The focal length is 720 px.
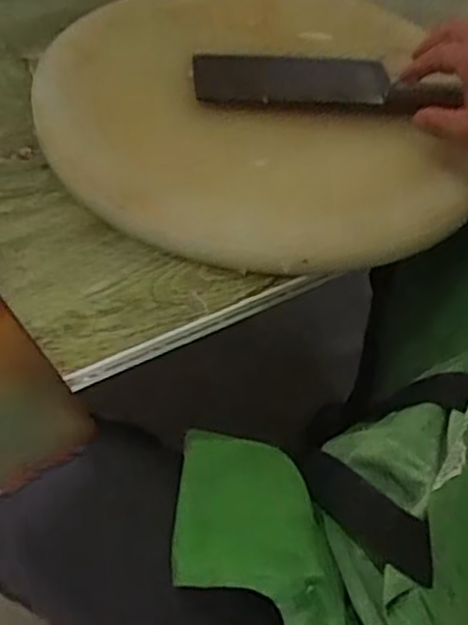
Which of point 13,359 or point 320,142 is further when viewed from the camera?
point 320,142

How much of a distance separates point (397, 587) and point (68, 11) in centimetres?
67.9

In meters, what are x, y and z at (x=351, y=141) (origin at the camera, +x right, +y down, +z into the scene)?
(0.097, -0.140, 0.602)

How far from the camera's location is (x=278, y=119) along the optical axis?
2.008 feet

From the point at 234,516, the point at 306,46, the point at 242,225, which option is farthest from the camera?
the point at 306,46

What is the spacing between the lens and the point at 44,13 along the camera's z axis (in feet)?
2.513

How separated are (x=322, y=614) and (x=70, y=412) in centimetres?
19.4

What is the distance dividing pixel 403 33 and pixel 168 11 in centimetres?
24.6

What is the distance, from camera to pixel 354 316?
41.90 inches

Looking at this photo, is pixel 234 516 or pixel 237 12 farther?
pixel 237 12

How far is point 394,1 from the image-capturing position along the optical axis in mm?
832

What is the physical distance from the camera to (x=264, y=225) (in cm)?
54.5

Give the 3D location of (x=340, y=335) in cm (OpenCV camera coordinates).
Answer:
(15.7, 3.4, 106.4)

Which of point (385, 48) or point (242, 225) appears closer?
point (242, 225)

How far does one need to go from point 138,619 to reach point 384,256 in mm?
314

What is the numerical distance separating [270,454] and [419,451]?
108 mm

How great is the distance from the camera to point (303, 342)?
1.038 meters

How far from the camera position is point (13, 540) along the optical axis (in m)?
0.455

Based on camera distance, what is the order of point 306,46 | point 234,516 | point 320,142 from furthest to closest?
point 306,46
point 320,142
point 234,516

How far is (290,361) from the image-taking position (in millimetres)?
1038

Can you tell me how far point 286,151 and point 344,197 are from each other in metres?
0.060

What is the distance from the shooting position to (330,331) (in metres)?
1.052

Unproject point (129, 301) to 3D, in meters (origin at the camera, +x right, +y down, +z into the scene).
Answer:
(-0.074, -0.008, 0.512)
